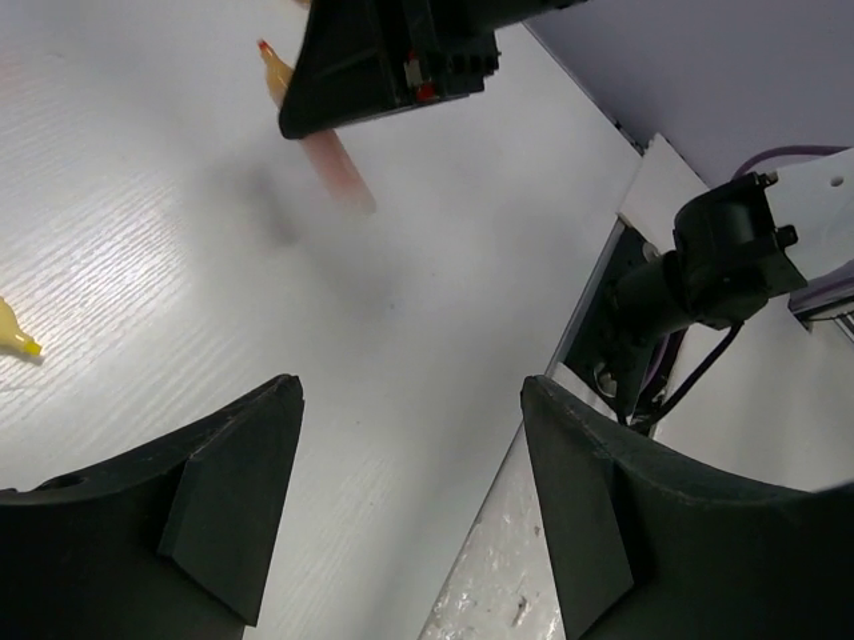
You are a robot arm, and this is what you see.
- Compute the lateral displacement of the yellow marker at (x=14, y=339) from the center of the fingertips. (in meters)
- 0.170 m left
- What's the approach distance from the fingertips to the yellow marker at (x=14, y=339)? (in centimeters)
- 5.2 cm
